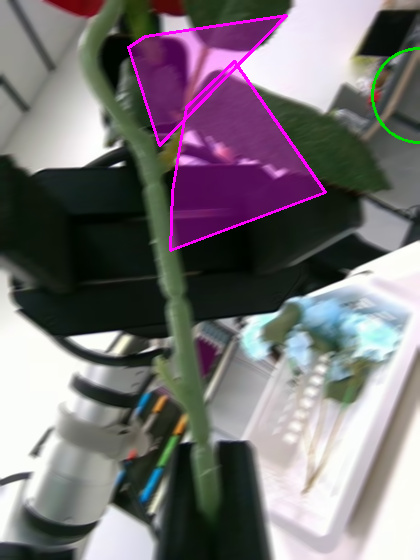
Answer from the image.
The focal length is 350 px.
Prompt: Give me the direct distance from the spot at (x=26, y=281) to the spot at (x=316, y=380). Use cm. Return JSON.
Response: {"estimate_cm": 68.1}

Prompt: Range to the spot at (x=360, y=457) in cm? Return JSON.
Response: {"estimate_cm": 43.4}

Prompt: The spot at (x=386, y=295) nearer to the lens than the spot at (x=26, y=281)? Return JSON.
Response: {"estimate": false}

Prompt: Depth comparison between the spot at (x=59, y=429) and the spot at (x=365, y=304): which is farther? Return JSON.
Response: {"estimate": "spot at (x=365, y=304)"}

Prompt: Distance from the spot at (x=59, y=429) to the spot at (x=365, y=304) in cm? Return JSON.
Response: {"estimate_cm": 48.2}

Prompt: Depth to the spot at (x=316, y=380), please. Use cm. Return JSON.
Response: {"estimate_cm": 69.7}

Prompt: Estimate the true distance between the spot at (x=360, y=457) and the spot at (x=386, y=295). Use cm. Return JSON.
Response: {"estimate_cm": 22.3}

